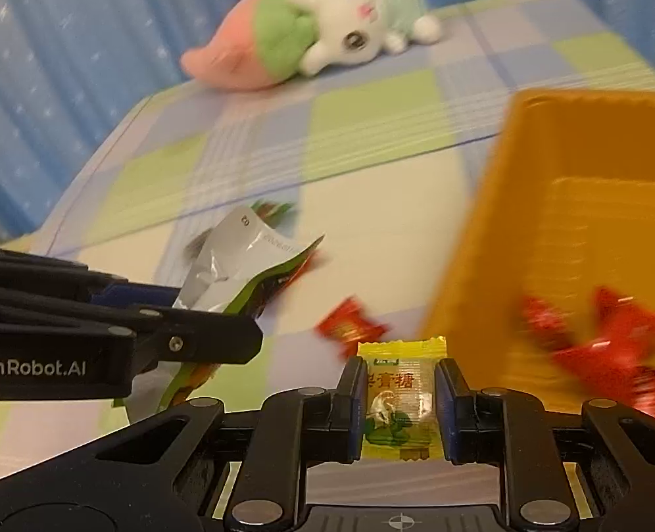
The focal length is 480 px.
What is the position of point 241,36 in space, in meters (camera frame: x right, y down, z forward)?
(-0.119, -0.293, 0.585)

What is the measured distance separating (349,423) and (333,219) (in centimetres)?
32.5

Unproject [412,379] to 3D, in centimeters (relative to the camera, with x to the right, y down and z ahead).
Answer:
(2.4, 3.4, 14.2)

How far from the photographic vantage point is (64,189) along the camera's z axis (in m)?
1.169

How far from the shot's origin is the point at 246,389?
1.062 feet

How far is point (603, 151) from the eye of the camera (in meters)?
0.314

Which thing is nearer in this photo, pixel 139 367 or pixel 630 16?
pixel 139 367

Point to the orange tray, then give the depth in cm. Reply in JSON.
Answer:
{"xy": [652, 166], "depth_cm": 29.8}

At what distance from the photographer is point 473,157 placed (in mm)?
403

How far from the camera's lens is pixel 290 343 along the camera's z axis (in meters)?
0.337

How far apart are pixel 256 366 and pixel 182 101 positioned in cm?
59.0

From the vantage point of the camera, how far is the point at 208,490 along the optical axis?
0.078 metres

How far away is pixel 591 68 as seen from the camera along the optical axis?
1.427 feet

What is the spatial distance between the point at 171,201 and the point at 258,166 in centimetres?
11.0

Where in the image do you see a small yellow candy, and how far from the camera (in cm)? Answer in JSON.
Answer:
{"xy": [400, 400], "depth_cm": 13.8}

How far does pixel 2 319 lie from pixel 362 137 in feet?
1.381

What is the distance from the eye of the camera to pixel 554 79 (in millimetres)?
444

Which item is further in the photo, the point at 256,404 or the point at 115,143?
the point at 115,143

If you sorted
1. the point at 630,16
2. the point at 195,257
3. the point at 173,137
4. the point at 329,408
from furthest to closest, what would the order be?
the point at 630,16 > the point at 173,137 > the point at 195,257 > the point at 329,408

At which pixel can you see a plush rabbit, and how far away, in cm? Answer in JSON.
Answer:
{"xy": [337, 28], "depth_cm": 57.8}
